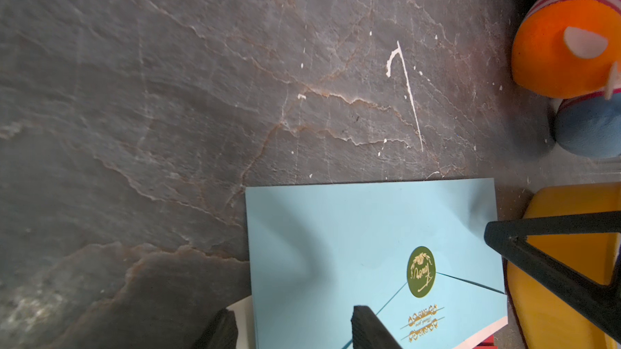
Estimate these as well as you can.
Q: How much more must the gripper move forward for its fingers to be level with the blue envelope @ (340, 238)? Answer in a sentence.
A: The blue envelope @ (340, 238) lies ahead of the gripper tips, along the gripper axis, by 4 centimetres.
Q: How much distance separates the camera from the mustard-yellow storage box @ (565, 335)? Tell me briefly.
A: The mustard-yellow storage box @ (565, 335) sits 21 centimetres from the camera.
Q: Shift the hand to face the mustard-yellow storage box @ (565, 335): how much over and up or down? Answer in a sentence.
A: Aligning the claw with the mustard-yellow storage box @ (565, 335) in the end effector's frame takes 24 centimetres to the right and 11 centimetres down.
Q: For alignment with the blue envelope @ (340, 238), how much vertical motion in the tool frame does the gripper need? Answer in a sentence.
A: The gripper-frame vertical offset from the gripper line to the blue envelope @ (340, 238) comes out to 1 centimetre up.
